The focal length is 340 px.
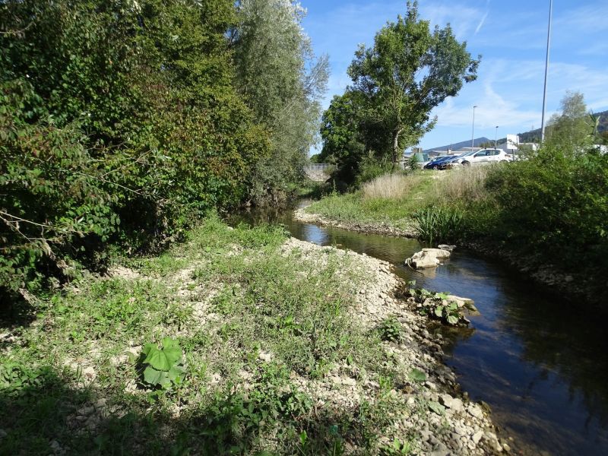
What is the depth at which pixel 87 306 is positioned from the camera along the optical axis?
5.65m

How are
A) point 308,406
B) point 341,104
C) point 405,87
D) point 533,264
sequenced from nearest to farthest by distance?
point 308,406
point 533,264
point 405,87
point 341,104

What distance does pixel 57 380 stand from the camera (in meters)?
4.00

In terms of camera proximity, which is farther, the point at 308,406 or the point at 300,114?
the point at 300,114

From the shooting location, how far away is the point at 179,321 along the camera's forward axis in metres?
5.67

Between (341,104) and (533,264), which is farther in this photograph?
(341,104)

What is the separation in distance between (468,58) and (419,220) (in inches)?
665

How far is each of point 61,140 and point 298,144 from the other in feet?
72.4

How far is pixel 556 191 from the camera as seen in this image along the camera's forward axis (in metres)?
10.2

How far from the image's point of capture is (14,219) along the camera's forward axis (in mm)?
4664

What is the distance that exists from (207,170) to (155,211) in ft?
7.75

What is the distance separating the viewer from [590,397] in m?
5.27

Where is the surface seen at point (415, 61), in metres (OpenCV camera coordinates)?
(8.30, -12.43, 25.55)

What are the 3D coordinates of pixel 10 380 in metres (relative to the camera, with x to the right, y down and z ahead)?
(-3.29, 1.71, 3.84)

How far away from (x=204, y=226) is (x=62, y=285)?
5.75 m

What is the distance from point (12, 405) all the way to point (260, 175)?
2109cm

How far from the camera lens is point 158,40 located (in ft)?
41.7

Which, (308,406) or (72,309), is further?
(72,309)

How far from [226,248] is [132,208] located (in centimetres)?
290

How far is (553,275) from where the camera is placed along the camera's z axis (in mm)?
10281

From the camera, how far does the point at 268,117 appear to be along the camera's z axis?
22125 mm

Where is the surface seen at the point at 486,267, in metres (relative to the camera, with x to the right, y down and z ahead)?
(6.43, 1.41, 12.10)

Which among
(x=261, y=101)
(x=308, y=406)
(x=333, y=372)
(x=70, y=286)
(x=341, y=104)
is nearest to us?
(x=308, y=406)
